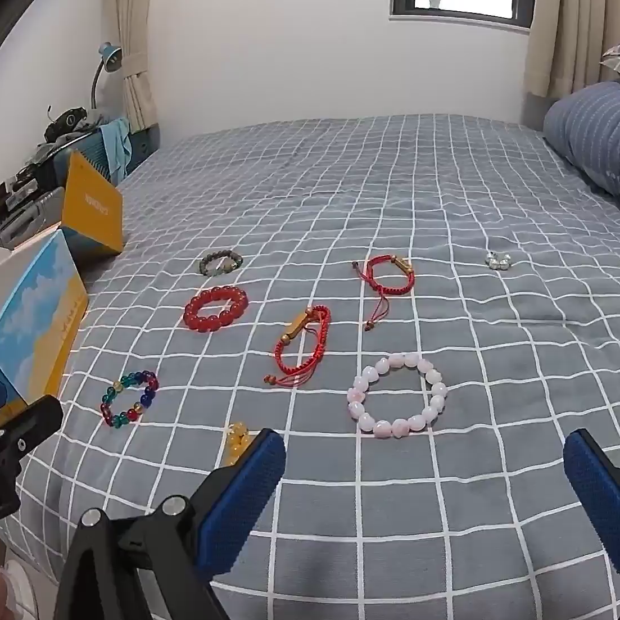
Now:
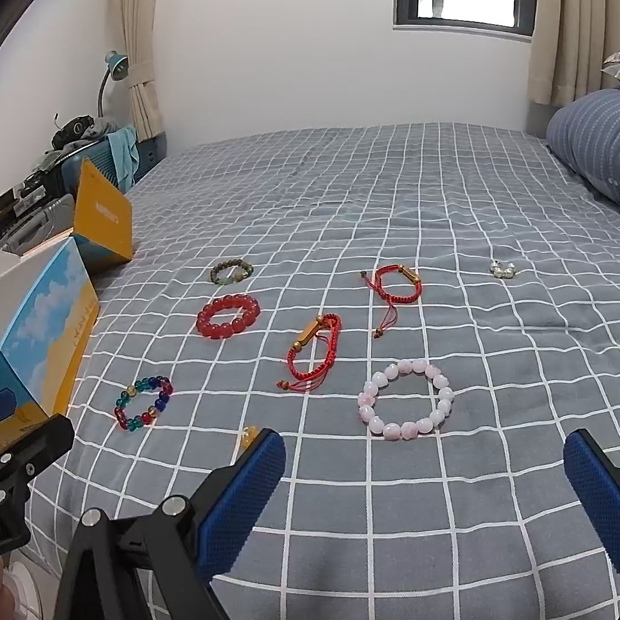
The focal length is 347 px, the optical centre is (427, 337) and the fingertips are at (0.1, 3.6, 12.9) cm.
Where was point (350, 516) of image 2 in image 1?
[338, 518]
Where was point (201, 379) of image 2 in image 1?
[187, 374]
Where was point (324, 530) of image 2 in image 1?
[311, 533]
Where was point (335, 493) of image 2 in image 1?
[323, 493]
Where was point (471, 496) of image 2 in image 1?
[465, 497]
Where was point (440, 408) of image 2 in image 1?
[433, 404]
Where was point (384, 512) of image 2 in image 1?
[374, 514]
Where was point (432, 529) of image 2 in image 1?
[425, 532]
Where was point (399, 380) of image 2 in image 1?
[390, 375]
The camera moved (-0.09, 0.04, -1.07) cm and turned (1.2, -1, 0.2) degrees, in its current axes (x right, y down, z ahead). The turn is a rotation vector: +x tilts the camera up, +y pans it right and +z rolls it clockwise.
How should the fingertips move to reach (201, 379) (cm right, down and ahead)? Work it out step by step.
In image 1: (187, 374)
Lens distortion: too large to triangulate
Estimated depth ≈ 25.6 cm
Right of the camera ≈ -19.9 cm
Down from the camera ≈ 3.7 cm
From the fingertips = (right, down, depth) - fingertips = (-19.9, 3.7, 25.6) - (0.1, 3.6, 12.9) = (-20.0, 0.1, 12.7) cm
Would closing now pinch that exact spot? no
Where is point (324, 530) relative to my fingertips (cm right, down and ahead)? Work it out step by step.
In image 1: (311, 533)
Lens distortion: too large to triangulate
Estimated depth ≈ 17.5 cm
Right of the camera ≈ -6.1 cm
Down from the camera ≈ 11.3 cm
From the fingertips = (right, down, depth) - fingertips = (-6.1, 11.3, 17.5) - (0.1, 3.6, 12.9) = (-6.2, 7.7, 4.6) cm
Would closing now pinch that exact spot? no
